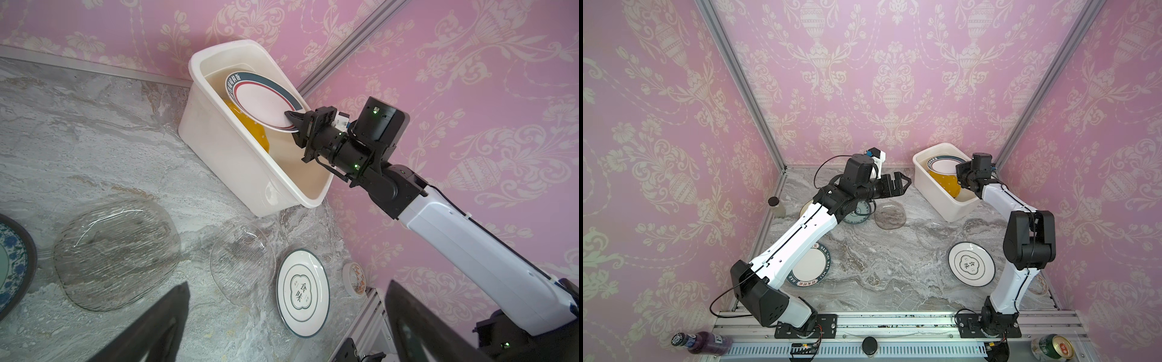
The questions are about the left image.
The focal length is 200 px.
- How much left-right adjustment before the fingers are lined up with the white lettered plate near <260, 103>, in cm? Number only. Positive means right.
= -5.2
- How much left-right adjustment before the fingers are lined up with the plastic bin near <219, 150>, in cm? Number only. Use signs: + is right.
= -13.0
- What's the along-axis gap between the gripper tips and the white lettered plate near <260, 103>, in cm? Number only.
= 39.3
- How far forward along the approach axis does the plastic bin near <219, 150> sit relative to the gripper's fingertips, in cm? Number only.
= 32.5
